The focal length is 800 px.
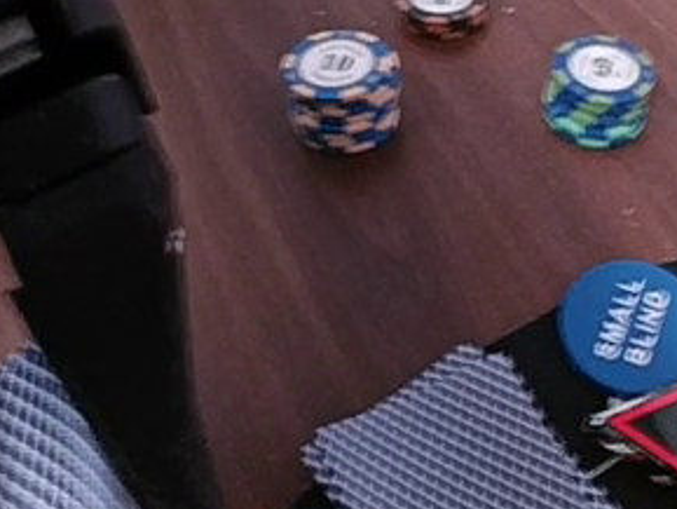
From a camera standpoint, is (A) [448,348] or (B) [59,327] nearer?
(B) [59,327]

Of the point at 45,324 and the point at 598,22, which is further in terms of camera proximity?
the point at 598,22

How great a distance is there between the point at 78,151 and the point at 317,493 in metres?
0.159

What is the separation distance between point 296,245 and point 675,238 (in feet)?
0.437

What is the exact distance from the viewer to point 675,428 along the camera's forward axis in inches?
8.20

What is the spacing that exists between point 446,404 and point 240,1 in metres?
0.231

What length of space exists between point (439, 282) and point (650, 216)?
0.080m

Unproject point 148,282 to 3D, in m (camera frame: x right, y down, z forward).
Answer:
(-0.023, 0.003, 0.095)

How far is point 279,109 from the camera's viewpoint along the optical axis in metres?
0.320

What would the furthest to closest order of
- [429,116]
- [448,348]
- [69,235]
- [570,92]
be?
[429,116]
[570,92]
[448,348]
[69,235]

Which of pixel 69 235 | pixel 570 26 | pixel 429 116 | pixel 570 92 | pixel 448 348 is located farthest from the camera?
pixel 570 26

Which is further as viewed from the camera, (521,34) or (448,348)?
(521,34)

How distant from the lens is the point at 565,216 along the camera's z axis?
0.272 meters

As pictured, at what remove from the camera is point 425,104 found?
1.022ft

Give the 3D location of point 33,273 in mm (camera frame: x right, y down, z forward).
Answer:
(-36, 2, 89)

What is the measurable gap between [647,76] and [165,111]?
0.197 m

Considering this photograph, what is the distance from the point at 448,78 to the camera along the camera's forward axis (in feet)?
1.046

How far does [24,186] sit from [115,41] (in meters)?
0.020

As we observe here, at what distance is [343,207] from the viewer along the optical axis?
0.937 feet

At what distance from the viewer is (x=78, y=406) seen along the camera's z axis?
9.9cm

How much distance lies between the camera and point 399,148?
0.983 feet

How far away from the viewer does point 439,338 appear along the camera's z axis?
250mm

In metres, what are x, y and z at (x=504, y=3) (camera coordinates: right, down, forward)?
(0.076, -0.114, 0.345)
